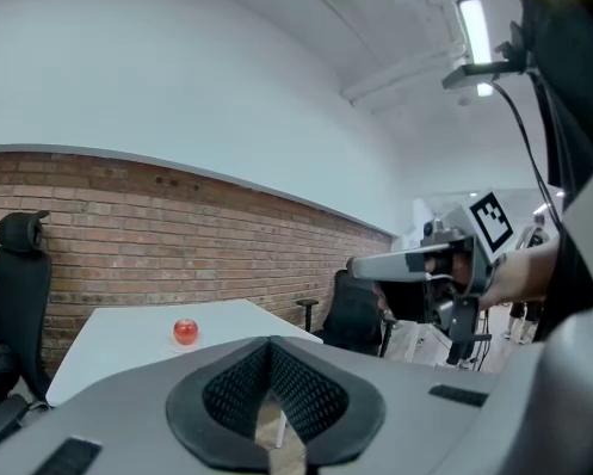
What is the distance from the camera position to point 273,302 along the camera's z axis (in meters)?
1.17

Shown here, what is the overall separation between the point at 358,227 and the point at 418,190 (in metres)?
1.83

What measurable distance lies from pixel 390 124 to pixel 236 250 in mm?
2965

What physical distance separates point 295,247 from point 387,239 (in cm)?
204.5

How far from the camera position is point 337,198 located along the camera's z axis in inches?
58.11

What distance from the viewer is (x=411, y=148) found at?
115.94 inches

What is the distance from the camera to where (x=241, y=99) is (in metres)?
0.86

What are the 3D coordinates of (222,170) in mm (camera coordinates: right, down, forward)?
(-345, -331, 798)

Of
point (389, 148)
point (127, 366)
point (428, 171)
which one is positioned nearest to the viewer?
point (127, 366)

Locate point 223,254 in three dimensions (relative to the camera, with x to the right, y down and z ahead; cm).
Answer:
(-39.7, 9.2, 92.9)

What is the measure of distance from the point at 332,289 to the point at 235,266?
3.376ft

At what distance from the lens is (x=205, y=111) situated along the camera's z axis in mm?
727

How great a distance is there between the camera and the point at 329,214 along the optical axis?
1629mm

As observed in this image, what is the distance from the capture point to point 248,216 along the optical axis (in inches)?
41.34

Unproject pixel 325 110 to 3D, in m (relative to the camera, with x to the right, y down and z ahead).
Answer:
(0.272, -1.105, 1.426)

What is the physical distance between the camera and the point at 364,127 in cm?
198.0

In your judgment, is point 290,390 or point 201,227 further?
point 201,227

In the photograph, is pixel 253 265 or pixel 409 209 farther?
pixel 409 209

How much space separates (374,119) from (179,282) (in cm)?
290.5

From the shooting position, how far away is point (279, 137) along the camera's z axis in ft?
3.47

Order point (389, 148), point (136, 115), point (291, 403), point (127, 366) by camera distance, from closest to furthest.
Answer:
point (291, 403), point (127, 366), point (136, 115), point (389, 148)

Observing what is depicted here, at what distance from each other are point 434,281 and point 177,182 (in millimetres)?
993

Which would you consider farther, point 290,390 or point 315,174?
point 315,174
